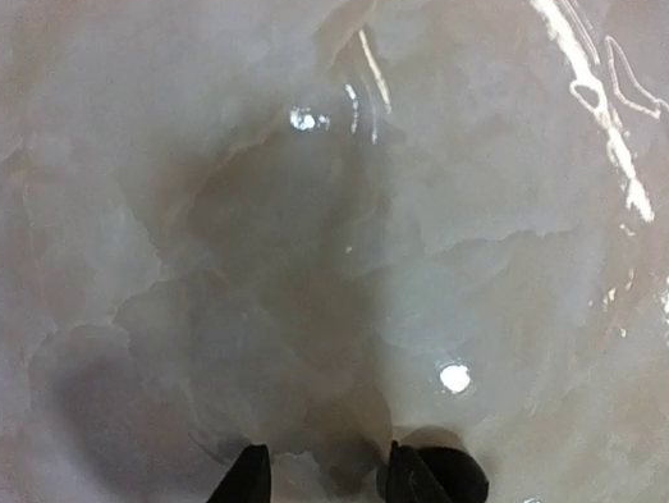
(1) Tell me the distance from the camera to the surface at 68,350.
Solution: 90 millimetres
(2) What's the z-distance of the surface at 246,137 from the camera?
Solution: 85 millimetres
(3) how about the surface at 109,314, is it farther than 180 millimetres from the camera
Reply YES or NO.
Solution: NO
